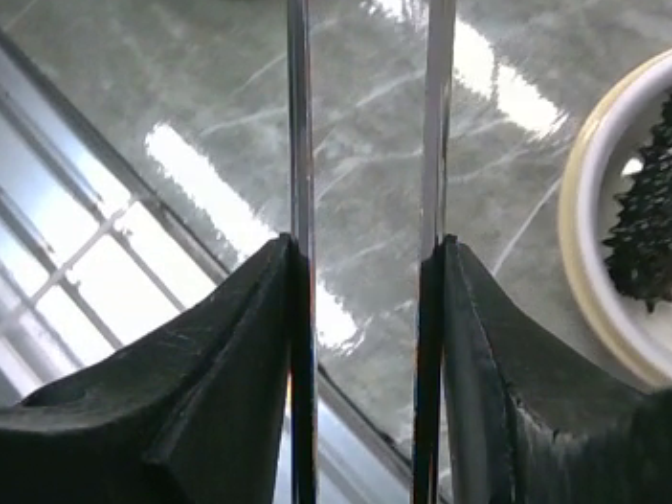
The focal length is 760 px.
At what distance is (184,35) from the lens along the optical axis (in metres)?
0.314

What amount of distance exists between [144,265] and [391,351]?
0.346 ft

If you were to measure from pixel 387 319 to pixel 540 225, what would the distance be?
0.067m

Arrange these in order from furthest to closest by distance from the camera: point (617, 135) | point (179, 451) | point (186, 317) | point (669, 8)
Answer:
point (669, 8)
point (617, 135)
point (186, 317)
point (179, 451)

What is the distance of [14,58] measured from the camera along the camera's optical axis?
333mm

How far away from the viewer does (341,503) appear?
28.5 centimetres

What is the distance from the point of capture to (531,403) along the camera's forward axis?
0.237ft

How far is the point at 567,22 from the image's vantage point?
10.81 inches

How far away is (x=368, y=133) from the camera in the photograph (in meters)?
0.292

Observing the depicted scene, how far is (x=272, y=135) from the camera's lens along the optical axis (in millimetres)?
302

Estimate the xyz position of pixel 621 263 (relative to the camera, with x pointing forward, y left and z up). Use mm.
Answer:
(231, -89, -4)

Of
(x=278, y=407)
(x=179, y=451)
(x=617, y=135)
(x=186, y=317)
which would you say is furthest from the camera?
(x=617, y=135)

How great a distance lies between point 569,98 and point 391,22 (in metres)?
0.076

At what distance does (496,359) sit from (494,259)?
0.636 ft

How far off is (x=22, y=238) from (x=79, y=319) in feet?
0.143

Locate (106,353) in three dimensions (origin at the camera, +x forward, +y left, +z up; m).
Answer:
(0.312, 0.090, -0.039)

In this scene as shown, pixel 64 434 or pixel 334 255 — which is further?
pixel 334 255

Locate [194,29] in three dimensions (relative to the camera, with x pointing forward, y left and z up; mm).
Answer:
(313, 59, 93)

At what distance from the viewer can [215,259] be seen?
0.999 feet

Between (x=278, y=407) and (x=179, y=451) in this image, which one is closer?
(x=179, y=451)

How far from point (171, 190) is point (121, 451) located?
255 millimetres

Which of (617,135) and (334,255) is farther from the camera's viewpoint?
(334,255)

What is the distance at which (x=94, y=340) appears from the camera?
31.3 cm
